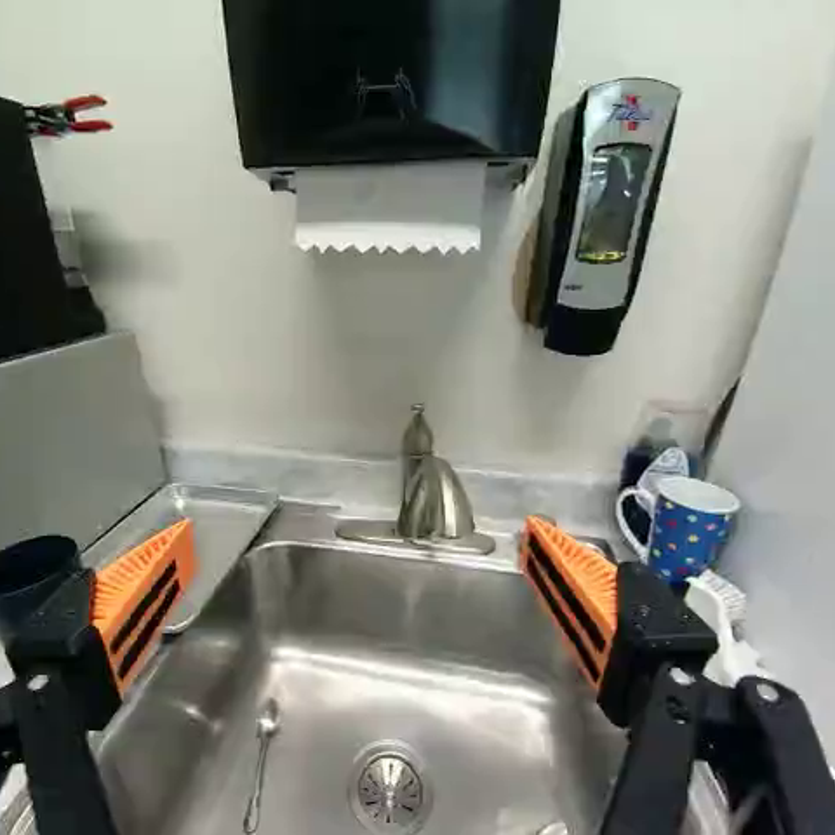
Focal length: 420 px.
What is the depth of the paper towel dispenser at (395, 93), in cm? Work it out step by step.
Real span ≈ 28.5 cm
Edge pixels: (233, 93), (547, 93)
Apparent span = 547 − 233 = 314 px
Distance from the camera = focal length × real span / apparent span = 420 × 28.5 / 314 = 38.1 cm
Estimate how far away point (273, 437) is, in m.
0.794
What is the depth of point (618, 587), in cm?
12.9
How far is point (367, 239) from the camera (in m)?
0.444
